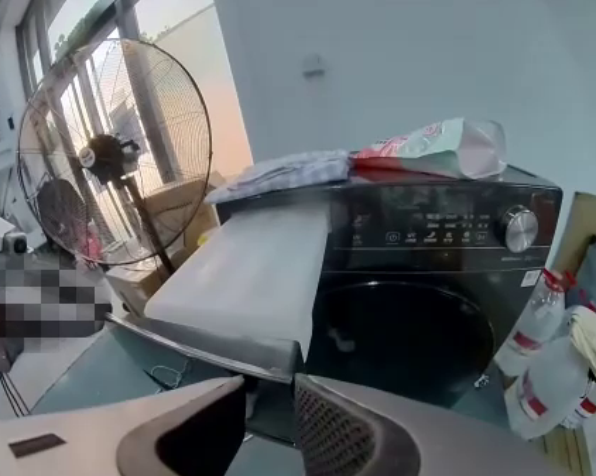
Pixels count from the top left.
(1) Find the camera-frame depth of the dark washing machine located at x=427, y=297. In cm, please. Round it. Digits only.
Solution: 31
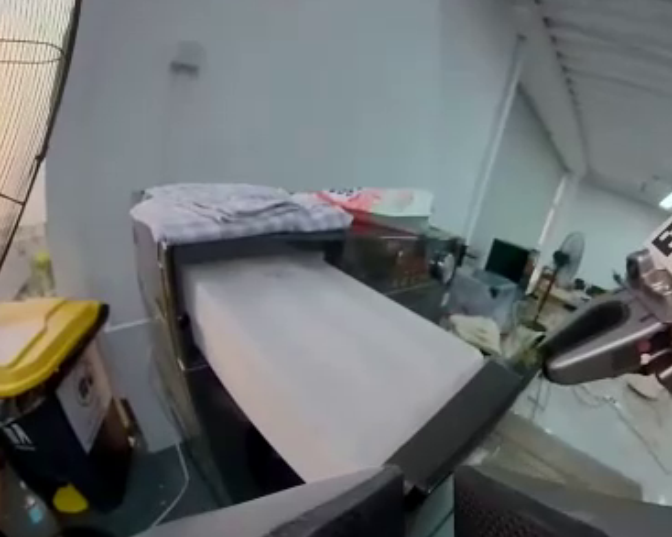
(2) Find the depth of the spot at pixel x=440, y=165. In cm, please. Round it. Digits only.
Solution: 165
